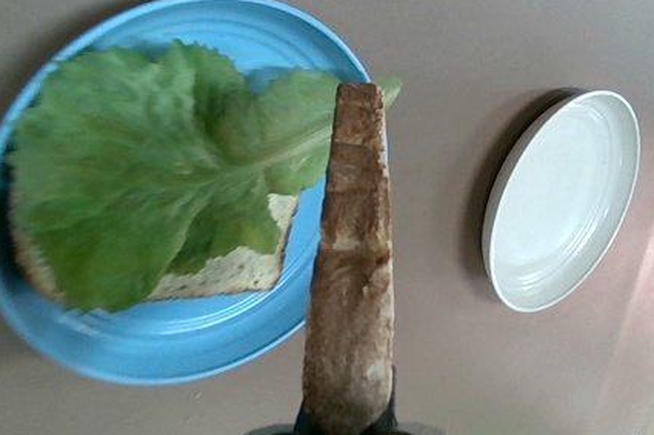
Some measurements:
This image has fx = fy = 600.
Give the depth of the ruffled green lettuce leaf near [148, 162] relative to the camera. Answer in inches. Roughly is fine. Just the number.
10
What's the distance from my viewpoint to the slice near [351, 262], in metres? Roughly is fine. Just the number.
0.13
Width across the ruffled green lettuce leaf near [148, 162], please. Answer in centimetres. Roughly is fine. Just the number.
14
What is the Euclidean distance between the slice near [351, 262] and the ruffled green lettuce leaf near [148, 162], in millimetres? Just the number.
153
